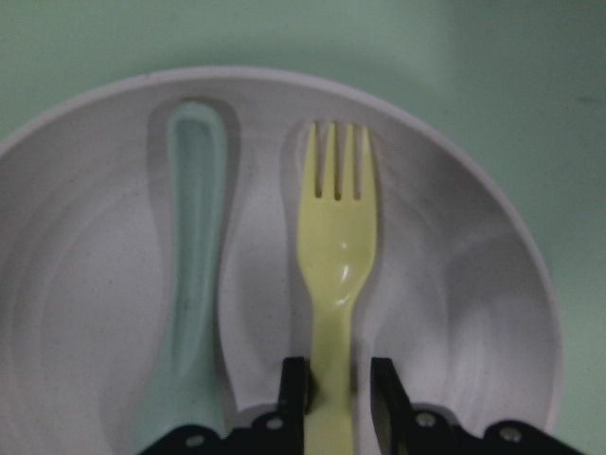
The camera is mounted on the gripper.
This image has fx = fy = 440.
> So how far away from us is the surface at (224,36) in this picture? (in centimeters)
13.3 cm.
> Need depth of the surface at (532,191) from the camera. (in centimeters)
14.9 cm.
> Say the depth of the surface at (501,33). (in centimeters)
13.6 cm.
